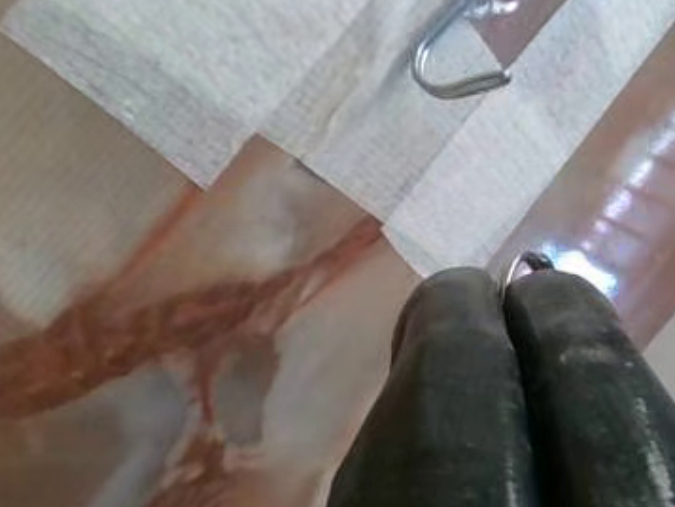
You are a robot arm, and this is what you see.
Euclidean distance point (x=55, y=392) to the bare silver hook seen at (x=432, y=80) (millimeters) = 73
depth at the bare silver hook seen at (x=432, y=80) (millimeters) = 121
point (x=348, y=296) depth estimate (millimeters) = 138
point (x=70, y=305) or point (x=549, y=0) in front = point (x=70, y=305)
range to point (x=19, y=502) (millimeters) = 114
